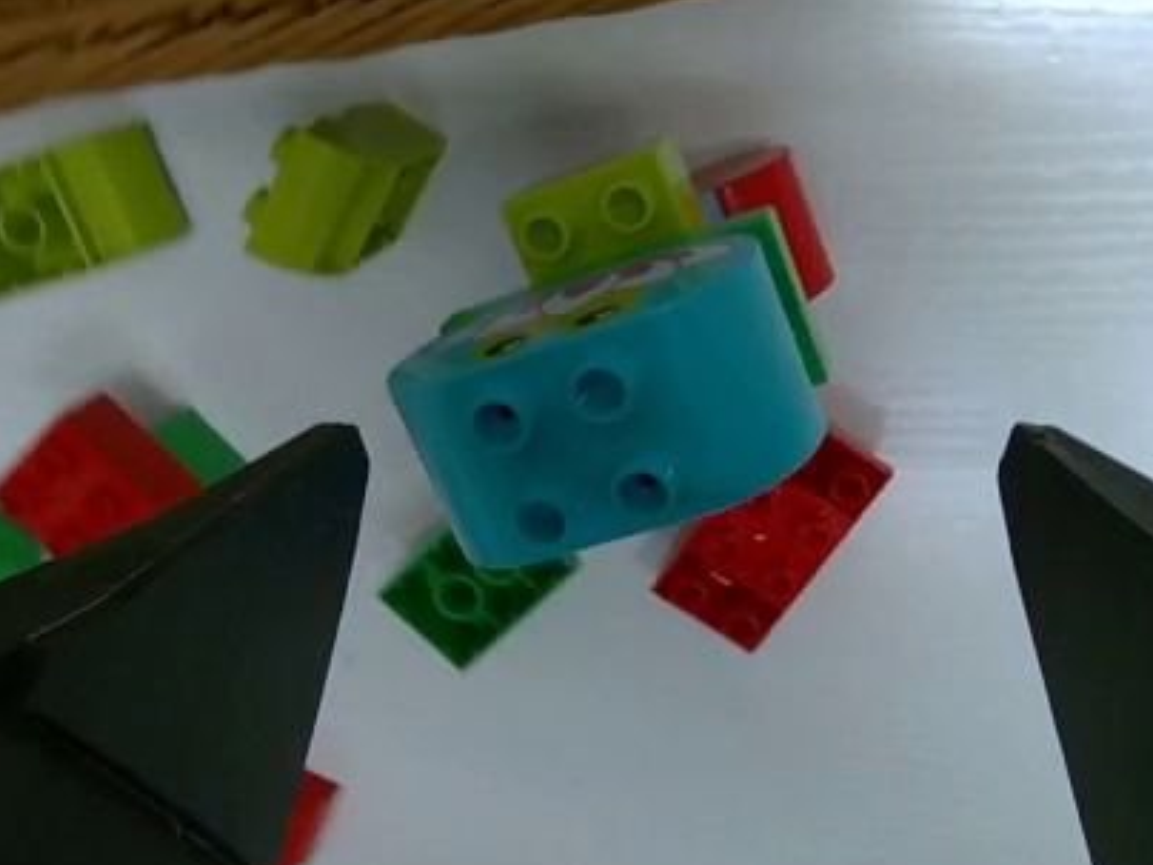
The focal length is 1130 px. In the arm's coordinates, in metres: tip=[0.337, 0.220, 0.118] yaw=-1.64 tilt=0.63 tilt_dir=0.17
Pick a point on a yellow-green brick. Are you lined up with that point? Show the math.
Yellow-green brick: pixel (600, 206)
Where the gripper would land, going straight down: (691, 419)
Error right in the image ~ -0.024 m
Error up in the image ~ 0.021 m
Image right, in the arm's axes = (cos(yaw), sin(yaw)) = (cos(-1.64), sin(-1.64)) = (-0.069, -0.998)
Image up, in the arm's axes = (-sin(yaw), cos(yaw)) = (0.998, -0.069)
Move = error right * image right + error up * image up = -0.024 * (-0.069, -0.998) + 0.021 * (0.998, -0.069) = (0.023, 0.023) m
Target = tip + move = (0.337, 0.220) + (0.023, 0.023) = (0.360, 0.243) m
Distance to move = sqrt(0.023**2 + 0.023**2) = 0.033 m
Lined up (within 0.02 m)? 0.033 >= 0.02, so no
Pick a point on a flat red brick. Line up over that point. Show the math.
Flat red brick: pixel (769, 540)
Where the gripper would land, going straight down: (691, 419)
Error right in the image ~ 0.001 m
Error up in the image ~ -0.073 m
Image right, in the arm's axes = (cos(yaw), sin(yaw)) = (cos(-1.64), sin(-1.64)) = (-0.069, -0.998)
Image up, in the arm's axes = (-sin(yaw), cos(yaw)) = (0.998, -0.069)
Move = error right * image right + error up * image up = 0.001 * (-0.069, -0.998) + (-0.073) * (0.998, -0.069) = (-0.073, 0.004) m
Target = tip + move = (0.337, 0.220) + (-0.073, 0.004) = (0.264, 0.224) m
Distance to move = sqrt((-0.073)**2 + 0.004**2) = 0.073 m
Lined up already (within 0.02 m)? 0.073 >= 0.02, so no
